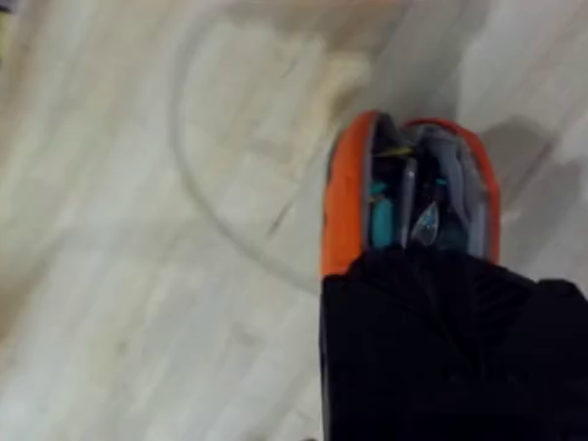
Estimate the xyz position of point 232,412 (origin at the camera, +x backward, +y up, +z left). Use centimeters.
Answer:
(-38.3, -16.4, 5.3)

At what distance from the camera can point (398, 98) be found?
12.17 inches

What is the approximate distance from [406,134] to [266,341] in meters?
0.20

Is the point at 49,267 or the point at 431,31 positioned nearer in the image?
the point at 431,31

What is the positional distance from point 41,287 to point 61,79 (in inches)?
6.60

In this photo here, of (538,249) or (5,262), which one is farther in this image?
(5,262)

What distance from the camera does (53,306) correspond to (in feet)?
1.24

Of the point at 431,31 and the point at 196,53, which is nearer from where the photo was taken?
the point at 431,31

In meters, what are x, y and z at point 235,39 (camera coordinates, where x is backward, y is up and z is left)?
(-0.312, 0.125, 0.040)

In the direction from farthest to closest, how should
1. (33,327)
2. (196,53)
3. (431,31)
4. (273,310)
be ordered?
(33,327) → (273,310) → (196,53) → (431,31)

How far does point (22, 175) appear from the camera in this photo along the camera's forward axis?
1.161 feet

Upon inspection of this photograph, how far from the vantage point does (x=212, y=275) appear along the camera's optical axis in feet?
1.17

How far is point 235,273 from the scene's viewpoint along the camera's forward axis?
35.3 cm

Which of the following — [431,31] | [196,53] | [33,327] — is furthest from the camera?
[33,327]

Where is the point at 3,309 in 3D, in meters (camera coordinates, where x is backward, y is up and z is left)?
(-0.384, -0.074, 0.243)

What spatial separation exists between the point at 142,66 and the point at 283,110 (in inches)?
4.12

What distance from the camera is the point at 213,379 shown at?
37.8 cm

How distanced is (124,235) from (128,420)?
6.66 inches

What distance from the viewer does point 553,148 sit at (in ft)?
1.00

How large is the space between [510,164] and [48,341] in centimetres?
39.6

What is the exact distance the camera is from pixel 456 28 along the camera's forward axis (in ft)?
0.97

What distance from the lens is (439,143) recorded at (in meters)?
0.26

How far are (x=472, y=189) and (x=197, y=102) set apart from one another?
0.20 metres
